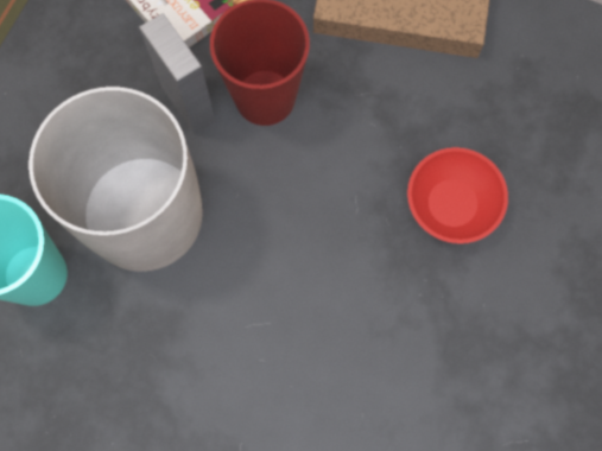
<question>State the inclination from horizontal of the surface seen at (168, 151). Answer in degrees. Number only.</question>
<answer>87</answer>
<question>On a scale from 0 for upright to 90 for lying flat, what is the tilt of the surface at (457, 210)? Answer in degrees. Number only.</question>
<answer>90</answer>
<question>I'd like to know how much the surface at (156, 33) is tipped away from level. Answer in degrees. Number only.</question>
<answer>0</answer>
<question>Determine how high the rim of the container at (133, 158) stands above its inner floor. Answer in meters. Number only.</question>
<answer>0.130</answer>
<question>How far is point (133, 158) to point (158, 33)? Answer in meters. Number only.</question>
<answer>0.124</answer>
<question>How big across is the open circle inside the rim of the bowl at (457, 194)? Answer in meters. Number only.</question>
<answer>0.079</answer>
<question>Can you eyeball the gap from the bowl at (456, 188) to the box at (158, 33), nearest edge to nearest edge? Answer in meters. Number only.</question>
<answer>0.181</answer>
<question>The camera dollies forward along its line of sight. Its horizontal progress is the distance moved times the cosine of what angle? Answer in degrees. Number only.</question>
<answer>74</answer>
